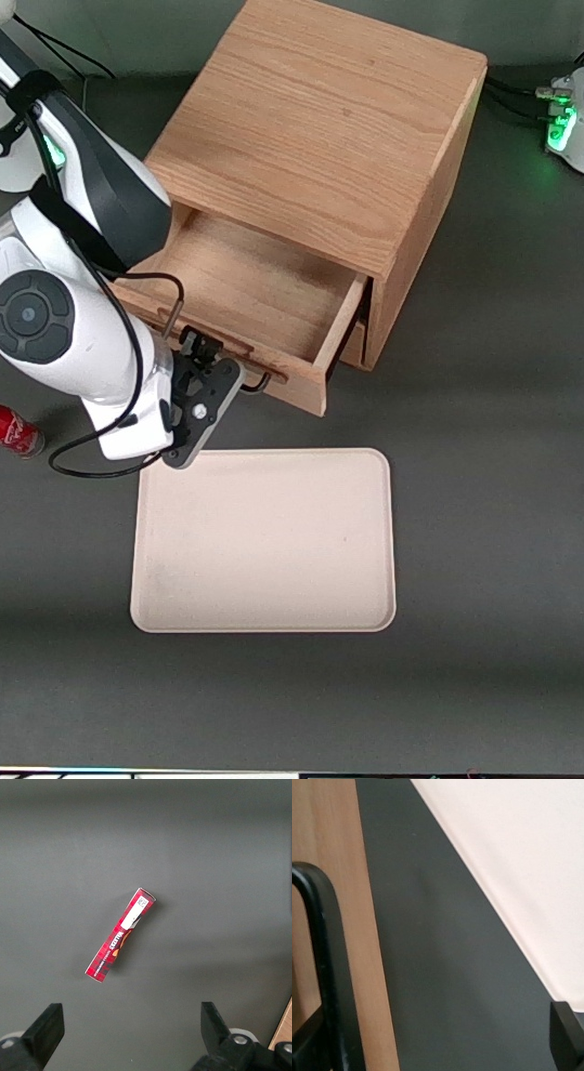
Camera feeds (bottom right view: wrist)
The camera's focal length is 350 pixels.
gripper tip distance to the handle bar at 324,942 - 6 cm
